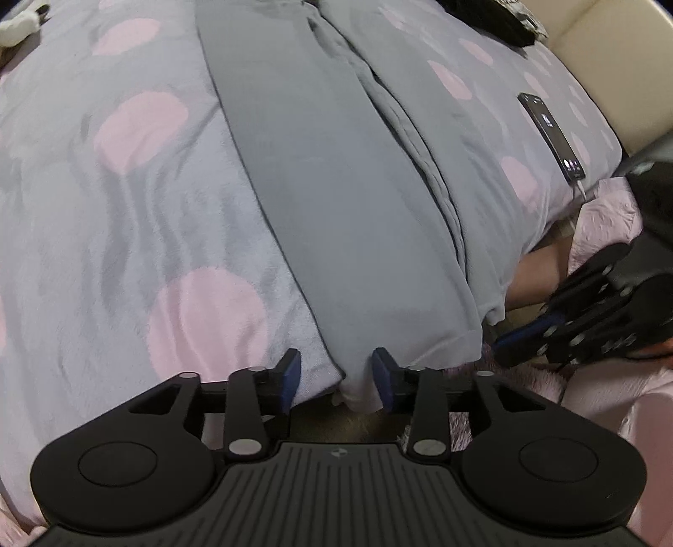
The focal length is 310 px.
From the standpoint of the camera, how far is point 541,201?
27.8cm

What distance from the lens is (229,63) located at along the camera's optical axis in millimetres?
189

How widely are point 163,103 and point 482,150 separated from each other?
25.5 centimetres

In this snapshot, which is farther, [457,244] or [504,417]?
[457,244]

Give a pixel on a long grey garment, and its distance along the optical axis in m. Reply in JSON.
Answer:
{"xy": [337, 202], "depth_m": 0.181}

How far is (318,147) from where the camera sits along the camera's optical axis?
0.189m

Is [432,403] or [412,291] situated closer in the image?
[432,403]

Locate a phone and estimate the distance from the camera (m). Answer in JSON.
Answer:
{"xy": [551, 135], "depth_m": 0.344}

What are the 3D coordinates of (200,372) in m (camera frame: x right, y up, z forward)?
(-0.064, -0.042, 0.132)

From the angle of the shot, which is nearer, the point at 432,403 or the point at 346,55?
the point at 432,403

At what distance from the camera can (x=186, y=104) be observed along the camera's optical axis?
16.7 centimetres

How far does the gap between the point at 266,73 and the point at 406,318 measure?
0.203 meters

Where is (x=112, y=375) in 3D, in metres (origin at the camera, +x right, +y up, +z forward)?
(-0.107, -0.044, 0.116)

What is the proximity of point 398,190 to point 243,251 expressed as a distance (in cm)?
10.8

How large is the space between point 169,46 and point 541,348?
0.362 metres

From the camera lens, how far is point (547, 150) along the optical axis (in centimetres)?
33.0

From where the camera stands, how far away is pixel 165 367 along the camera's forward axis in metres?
0.126

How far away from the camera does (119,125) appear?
148 millimetres

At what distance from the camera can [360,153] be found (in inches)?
7.80
